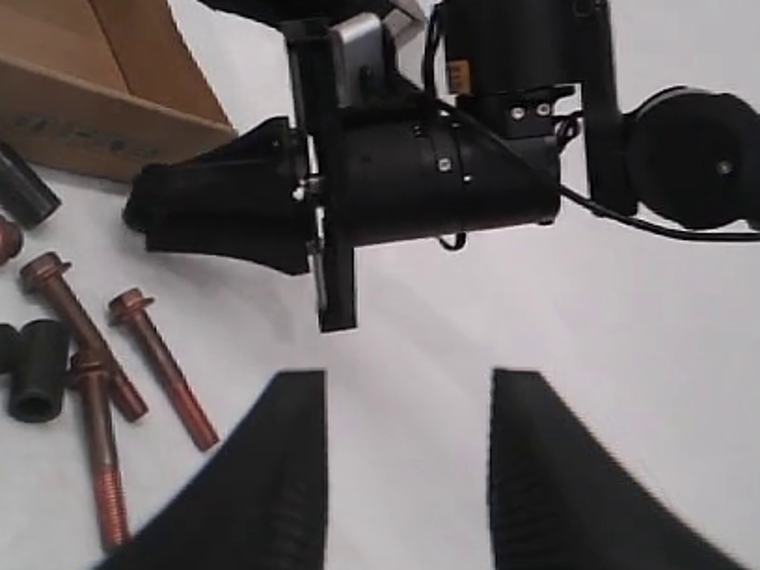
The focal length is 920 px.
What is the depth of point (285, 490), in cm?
9.5
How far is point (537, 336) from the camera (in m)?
0.808
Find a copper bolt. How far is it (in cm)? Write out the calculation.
Position in the image: (45, 280)
Edge pixels: (34, 260), (146, 404)
Size in pixels = sqrt((146 - 34)**2 + (404 - 260)**2) = 182 px
True size ~ 7.1 cm
Depth = focal length * true size / size in pixels = 920 * 7.1 / 182 = 35.9 cm
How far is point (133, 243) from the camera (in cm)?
43.4
